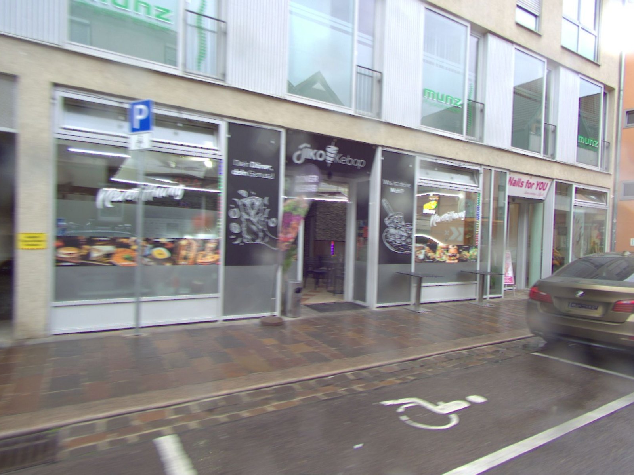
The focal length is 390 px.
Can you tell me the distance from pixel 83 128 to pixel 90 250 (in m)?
1.58

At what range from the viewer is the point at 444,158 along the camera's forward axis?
29.1 feet

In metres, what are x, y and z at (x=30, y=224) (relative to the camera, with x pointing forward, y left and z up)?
(4.89, 3.63, 0.16)

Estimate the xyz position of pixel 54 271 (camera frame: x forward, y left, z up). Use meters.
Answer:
(5.09, 3.46, -0.43)

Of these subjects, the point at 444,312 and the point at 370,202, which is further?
the point at 444,312

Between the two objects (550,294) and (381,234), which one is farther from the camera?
(381,234)

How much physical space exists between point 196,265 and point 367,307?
3.52 m

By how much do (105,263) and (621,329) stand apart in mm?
6606

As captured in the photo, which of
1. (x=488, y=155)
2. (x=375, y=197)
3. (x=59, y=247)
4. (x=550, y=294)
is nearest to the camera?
(x=59, y=247)

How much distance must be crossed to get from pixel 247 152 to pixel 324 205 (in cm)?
653

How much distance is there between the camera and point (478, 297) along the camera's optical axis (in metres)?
9.16

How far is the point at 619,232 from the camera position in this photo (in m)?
16.3

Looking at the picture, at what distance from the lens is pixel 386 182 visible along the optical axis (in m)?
8.10

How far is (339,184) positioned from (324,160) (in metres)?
5.41

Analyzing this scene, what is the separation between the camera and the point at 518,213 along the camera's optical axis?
11.9m

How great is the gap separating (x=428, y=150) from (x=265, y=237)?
422 centimetres

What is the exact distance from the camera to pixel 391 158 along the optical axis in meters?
7.97

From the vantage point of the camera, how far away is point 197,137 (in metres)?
6.14

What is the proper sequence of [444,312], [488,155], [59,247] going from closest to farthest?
[59,247]
[444,312]
[488,155]

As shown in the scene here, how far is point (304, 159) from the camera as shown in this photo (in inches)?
274

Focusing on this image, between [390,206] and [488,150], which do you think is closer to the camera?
[390,206]

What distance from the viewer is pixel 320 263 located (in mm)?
11664

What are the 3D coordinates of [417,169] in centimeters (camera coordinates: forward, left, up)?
(855, -218, 142)
